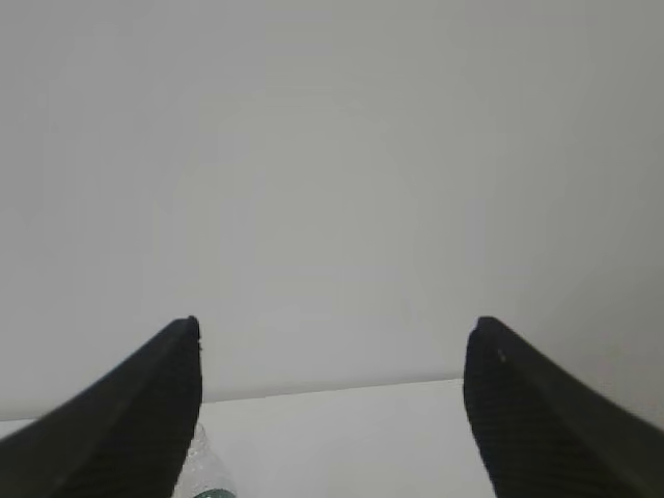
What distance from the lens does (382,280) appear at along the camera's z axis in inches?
23.85

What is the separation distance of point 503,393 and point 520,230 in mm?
516

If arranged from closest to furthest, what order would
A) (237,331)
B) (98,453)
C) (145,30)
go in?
1. (98,453)
2. (145,30)
3. (237,331)

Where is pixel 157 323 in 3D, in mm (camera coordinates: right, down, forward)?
(-212, 111, 611)

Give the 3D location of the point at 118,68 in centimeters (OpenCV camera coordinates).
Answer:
(-19.8, -14.8, 47.1)

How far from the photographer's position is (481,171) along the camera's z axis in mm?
547

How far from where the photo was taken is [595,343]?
66.4 cm

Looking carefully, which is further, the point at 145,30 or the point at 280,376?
the point at 280,376

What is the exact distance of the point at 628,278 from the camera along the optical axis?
2.036ft

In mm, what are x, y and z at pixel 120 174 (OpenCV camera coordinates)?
(-217, -56, 520)

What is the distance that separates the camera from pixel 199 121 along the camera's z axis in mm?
499

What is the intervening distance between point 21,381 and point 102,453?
689mm

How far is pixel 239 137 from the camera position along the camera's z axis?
509mm

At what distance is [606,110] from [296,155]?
1.051 ft

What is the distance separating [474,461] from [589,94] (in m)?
0.407

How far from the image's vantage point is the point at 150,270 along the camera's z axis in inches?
22.67

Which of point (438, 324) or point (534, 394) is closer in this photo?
point (534, 394)

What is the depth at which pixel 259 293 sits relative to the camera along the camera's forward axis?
60.6 cm

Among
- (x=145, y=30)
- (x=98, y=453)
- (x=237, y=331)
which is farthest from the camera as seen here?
(x=237, y=331)

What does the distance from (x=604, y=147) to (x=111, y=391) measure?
569 millimetres

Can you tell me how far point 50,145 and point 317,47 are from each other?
0.277 metres

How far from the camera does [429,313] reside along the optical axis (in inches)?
24.96

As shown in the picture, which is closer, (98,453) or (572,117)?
(98,453)
